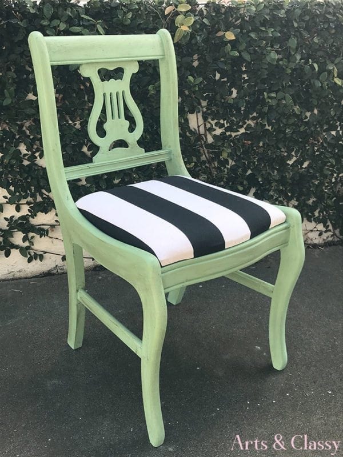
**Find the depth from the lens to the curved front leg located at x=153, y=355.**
1.40 metres

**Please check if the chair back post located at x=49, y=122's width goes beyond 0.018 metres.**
Yes

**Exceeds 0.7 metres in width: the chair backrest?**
No

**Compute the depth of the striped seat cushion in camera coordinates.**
1.45 metres

